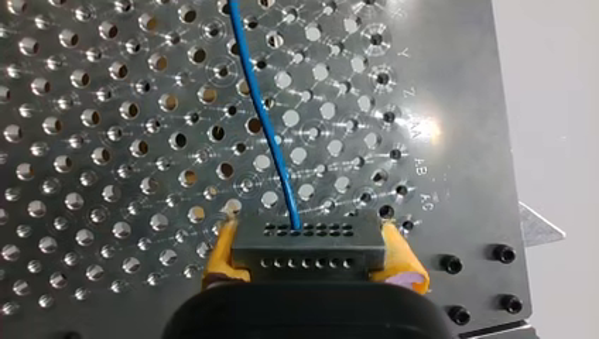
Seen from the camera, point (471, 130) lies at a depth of 22.5 cm.
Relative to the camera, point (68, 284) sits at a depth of 22.9 cm.
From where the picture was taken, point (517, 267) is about 23.7 cm away.
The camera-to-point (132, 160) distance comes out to 22.1 cm.
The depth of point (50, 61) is 21.3 cm.
